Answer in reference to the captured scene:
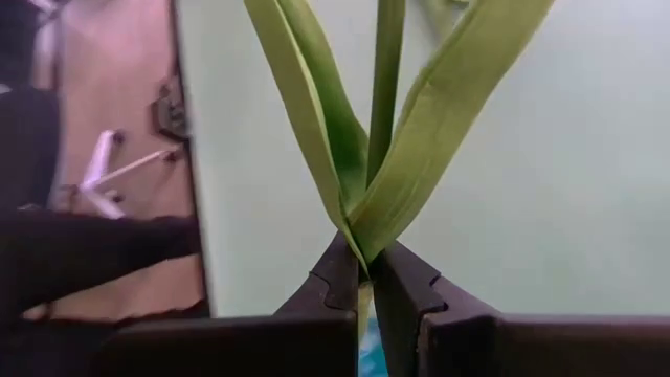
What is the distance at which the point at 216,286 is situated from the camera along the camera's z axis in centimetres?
39.2

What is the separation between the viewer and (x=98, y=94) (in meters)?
1.94

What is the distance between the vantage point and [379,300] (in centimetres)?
8.9

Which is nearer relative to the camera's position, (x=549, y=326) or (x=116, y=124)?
(x=549, y=326)

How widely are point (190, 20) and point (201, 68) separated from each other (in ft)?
0.34

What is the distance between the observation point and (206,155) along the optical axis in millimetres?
450

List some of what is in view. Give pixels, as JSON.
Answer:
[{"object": "green stem", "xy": [387, 73]}]

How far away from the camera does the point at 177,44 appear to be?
527 millimetres

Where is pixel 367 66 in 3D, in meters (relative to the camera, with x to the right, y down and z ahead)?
(0.031, -0.147, 0.409)

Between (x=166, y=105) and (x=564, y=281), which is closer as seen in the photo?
(x=564, y=281)

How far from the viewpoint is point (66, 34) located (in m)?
2.23

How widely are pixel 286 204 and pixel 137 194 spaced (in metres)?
1.55

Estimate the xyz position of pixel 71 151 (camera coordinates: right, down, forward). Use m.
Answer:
(-1.508, -0.208, 1.876)

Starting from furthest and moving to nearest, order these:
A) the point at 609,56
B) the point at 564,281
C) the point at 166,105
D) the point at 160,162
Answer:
the point at 160,162
the point at 166,105
the point at 609,56
the point at 564,281

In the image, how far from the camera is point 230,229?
40.7 cm

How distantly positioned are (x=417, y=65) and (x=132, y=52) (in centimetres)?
211.7

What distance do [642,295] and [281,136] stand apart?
14.98 inches

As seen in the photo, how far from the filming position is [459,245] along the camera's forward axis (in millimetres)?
323
